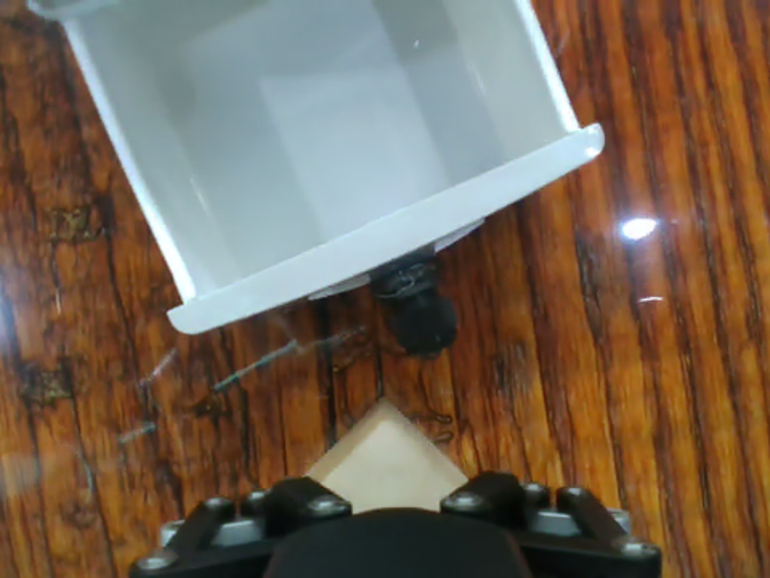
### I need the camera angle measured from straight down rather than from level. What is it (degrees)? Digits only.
1

